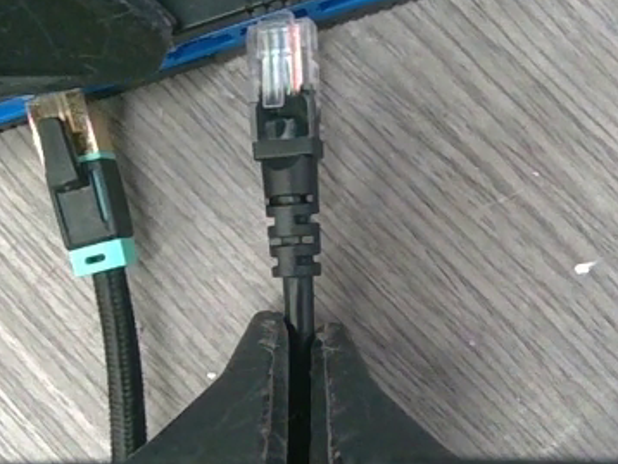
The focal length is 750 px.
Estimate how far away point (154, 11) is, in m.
0.115
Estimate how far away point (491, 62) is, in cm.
14.4
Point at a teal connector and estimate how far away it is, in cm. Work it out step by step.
Position in the image: (106, 256)
Endpoints: (70, 265), (136, 248)
Size in pixels = √((136 - 70)² + (265 - 248)²) = 68 px
Real size ≈ 1.2 cm
Depth = focal length × real size / size in pixels = 750 × 1.2 / 68 = 13.2 cm
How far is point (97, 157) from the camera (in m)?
0.141
